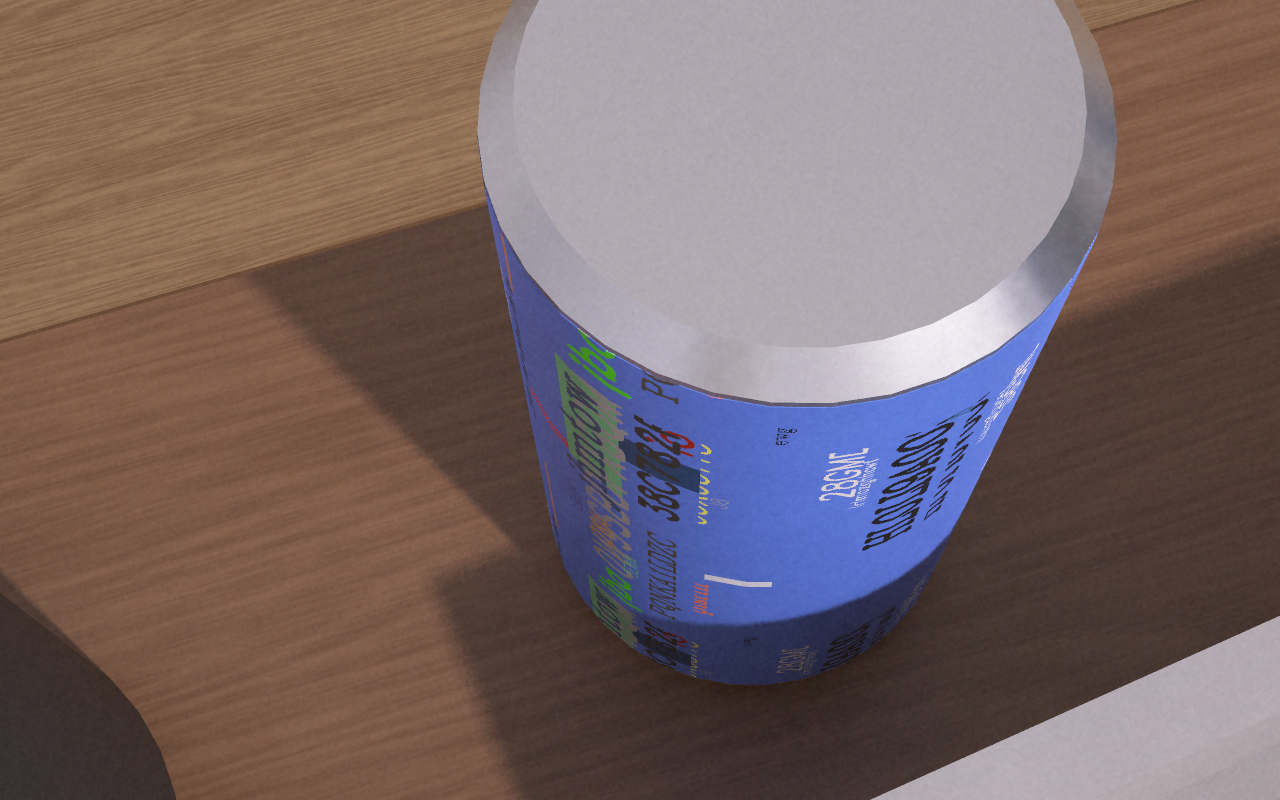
Prompt: Compare the can at [781, 294] with point [1239, 541]: which one is closer to the camera?
Response: The can at [781, 294]

Prompt: Quick one: depth of point [507, 337]? Report lengths in cm.
Response: Around 29.2cm

Prompt: Let me know the depth of point [1236, 2]. Report lengths in cm.
Response: Around 31.8cm

Prompt: I need to know which is nearer the camera, point [627, 415] or point [1085, 0].
Response: Point [627, 415]

Prompt: I want to know how far point [904, 479] is from the camera. Report lengths in cm.
Response: Around 18.4cm

Prompt: distance camera point [758, 196]
Report lengths in cm.
Response: Around 16.3cm

Prompt: Let me check the distance from the can at [781, 294] to point [1085, 0]. Report lengths in cm.
Response: Around 137.5cm

